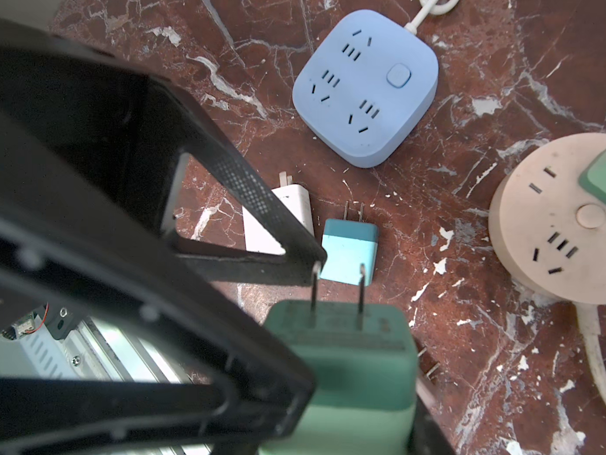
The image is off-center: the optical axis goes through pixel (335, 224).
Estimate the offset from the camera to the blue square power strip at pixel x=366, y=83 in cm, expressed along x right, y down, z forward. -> (3.0, -10.9, 23.0)
